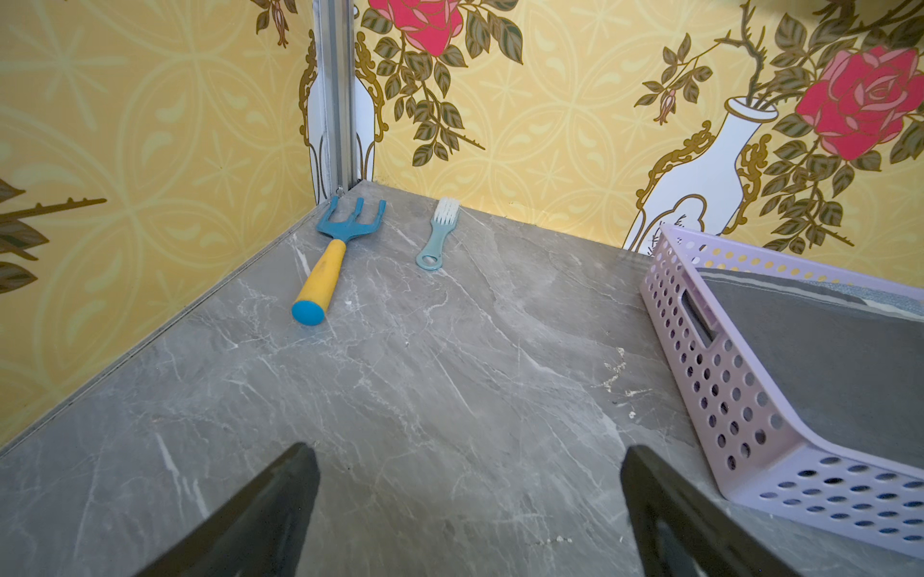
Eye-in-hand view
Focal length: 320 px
**Where is the lilac basket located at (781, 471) left-right relative to the gripper fingers, and how far?
A: 18 cm left B: 18 cm right**
B

**how far forward must the claw go to be level with the lilac basket
A: 6 cm B: 10 cm**
A

**Robot, how far up or down in your own frame do you need to shift to line up with the lilac basket?
A: 9 cm up B: 9 cm down**
B

